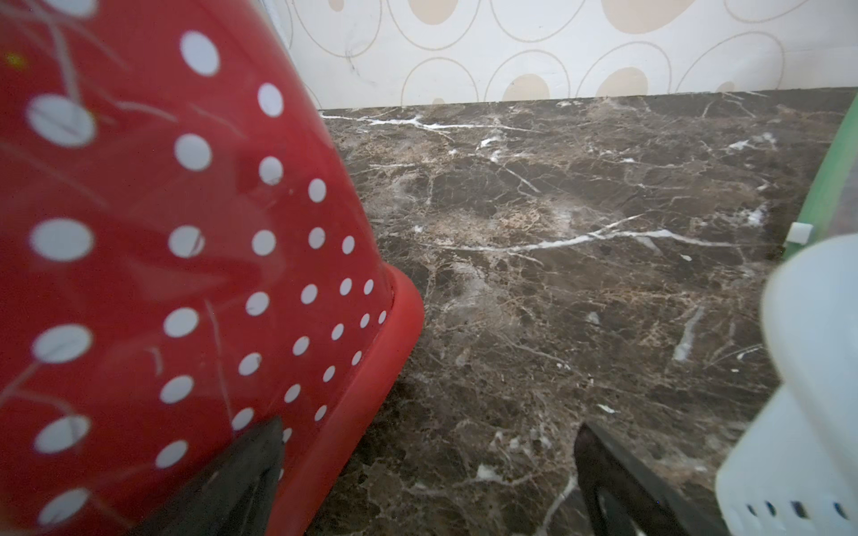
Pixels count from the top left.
For the jaws to reach the white basket at <775, 466>, they need to travel 14 cm right, 3 cm down and 1 cm forward.
